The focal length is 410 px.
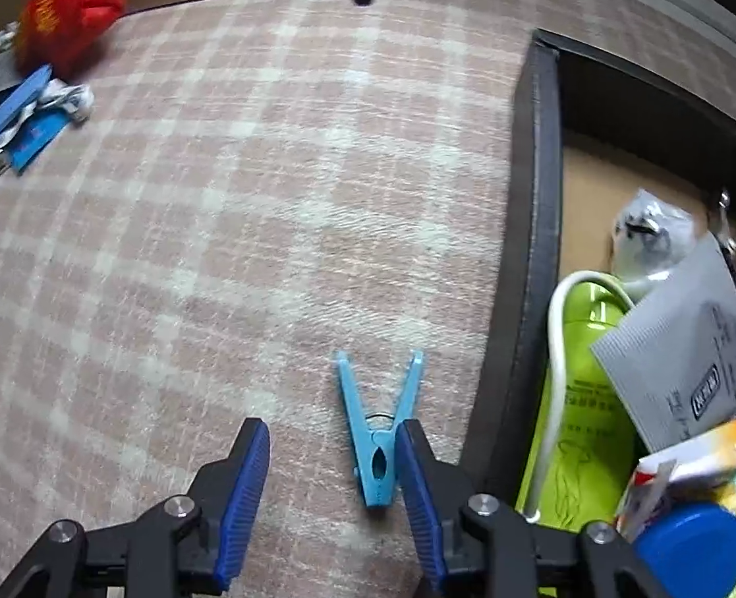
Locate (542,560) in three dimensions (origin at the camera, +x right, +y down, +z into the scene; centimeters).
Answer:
(3.7, 5.3, 6.5)

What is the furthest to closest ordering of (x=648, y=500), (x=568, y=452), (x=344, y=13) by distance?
(x=344, y=13) > (x=568, y=452) > (x=648, y=500)

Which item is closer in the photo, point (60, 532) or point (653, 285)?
point (60, 532)

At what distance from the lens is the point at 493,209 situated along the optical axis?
0.175 m

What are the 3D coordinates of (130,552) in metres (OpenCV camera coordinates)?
(-0.043, 0.047, 0.054)

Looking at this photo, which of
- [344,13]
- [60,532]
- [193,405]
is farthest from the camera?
[344,13]

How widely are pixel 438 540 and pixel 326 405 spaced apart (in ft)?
0.298

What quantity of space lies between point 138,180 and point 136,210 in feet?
0.064

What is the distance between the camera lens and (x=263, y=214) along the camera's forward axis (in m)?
0.179

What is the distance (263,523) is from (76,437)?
0.105 m

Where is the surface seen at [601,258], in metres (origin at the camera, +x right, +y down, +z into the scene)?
(0.107, -0.020, 0.163)

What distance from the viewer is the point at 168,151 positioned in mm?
194

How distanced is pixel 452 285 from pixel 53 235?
0.225 m

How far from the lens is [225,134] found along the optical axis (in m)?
0.194

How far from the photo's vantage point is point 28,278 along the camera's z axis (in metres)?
0.179

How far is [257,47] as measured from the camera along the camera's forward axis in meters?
0.212

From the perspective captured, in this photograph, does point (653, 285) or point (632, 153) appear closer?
point (653, 285)

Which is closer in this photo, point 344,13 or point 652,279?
point 652,279

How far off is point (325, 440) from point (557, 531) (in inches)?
3.91

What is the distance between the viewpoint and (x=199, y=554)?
6.2cm

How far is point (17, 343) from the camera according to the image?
0.553ft

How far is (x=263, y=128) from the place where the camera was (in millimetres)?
193

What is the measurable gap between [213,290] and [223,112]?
4.15 inches
